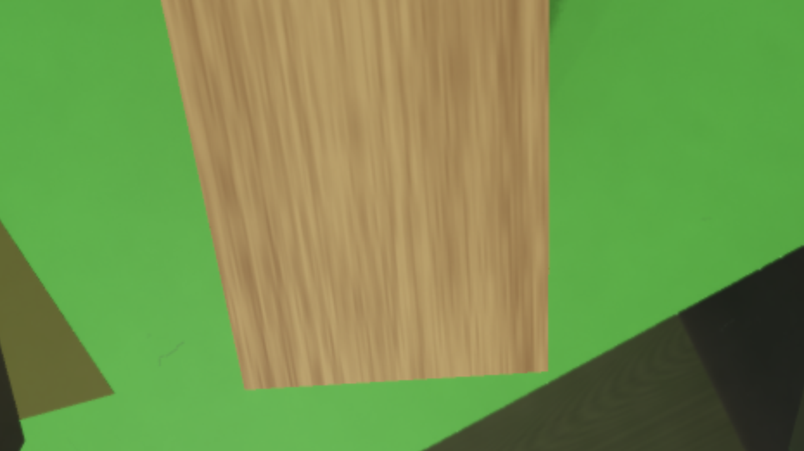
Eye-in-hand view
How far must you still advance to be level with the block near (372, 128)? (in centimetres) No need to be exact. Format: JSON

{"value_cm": 4}

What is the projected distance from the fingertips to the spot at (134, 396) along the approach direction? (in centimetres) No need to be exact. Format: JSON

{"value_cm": 11}

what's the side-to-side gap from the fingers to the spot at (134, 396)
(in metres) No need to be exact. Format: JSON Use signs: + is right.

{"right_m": -0.08}

